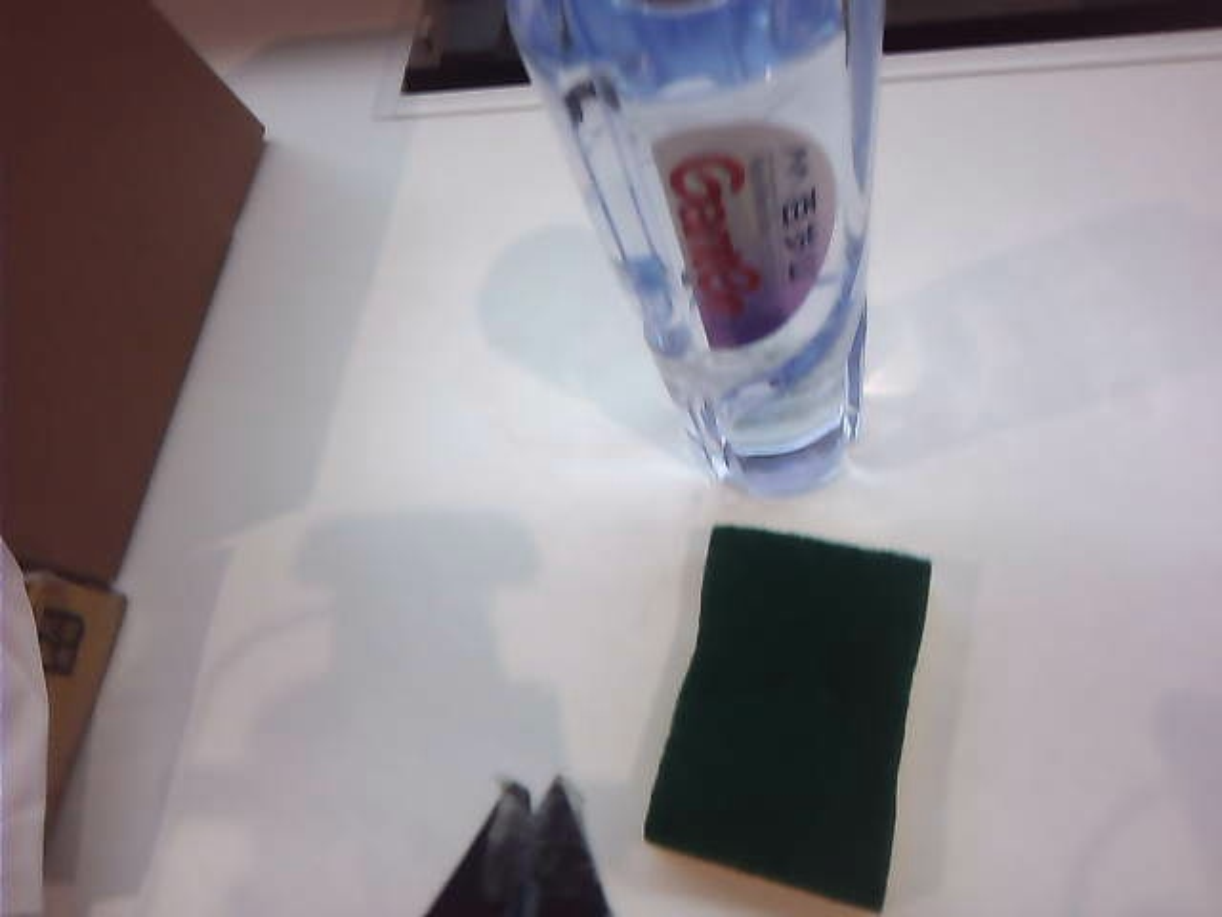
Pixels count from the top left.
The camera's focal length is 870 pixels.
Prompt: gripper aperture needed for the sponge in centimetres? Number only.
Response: 6.6

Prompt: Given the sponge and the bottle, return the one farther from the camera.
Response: sponge

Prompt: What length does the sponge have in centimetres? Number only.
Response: 9.9

